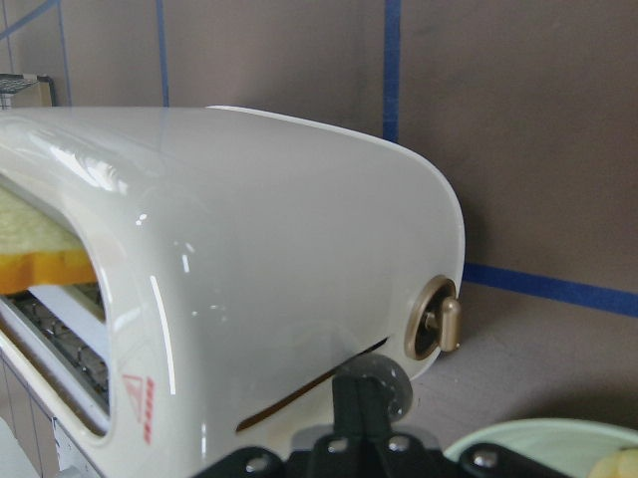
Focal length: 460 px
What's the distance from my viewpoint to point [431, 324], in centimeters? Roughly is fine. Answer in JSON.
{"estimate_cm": 20}
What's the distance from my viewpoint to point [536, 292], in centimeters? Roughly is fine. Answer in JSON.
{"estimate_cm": 21}
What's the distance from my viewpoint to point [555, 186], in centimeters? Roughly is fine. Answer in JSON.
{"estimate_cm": 20}
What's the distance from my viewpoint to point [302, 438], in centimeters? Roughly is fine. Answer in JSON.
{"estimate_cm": 16}
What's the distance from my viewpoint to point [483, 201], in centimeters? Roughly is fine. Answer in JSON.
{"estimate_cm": 23}
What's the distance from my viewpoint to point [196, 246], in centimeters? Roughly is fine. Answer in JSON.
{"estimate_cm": 13}
